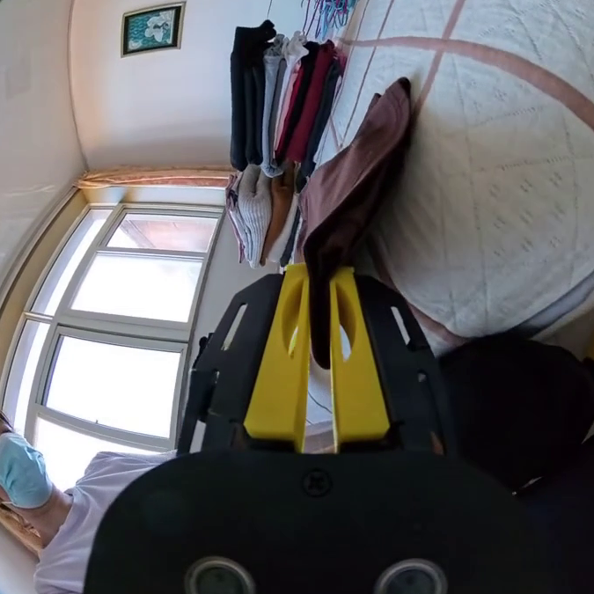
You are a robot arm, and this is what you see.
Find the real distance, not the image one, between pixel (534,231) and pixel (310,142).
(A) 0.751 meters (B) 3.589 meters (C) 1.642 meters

(A) 0.751 meters

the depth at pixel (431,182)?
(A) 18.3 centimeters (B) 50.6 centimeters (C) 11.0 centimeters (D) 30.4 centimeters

(A) 18.3 centimeters

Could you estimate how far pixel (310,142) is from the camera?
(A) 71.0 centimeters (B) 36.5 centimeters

(A) 71.0 centimeters

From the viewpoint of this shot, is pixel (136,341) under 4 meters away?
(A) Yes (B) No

(A) Yes

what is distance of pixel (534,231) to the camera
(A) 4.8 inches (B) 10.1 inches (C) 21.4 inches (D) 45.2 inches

(A) 4.8 inches

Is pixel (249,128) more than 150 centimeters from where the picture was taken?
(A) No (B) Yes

(A) No

